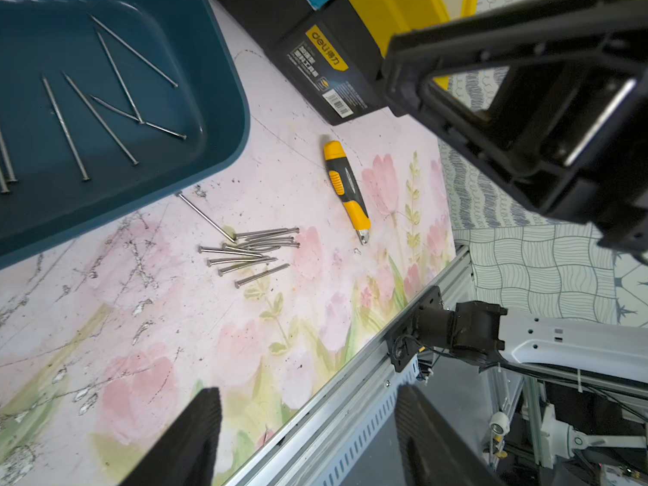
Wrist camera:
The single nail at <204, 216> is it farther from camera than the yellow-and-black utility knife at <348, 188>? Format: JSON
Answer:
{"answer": false}
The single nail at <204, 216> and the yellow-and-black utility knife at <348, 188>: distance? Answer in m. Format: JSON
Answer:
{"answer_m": 0.205}
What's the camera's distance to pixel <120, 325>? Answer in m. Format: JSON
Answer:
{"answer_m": 0.229}
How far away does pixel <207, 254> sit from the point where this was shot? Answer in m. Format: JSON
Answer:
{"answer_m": 0.282}
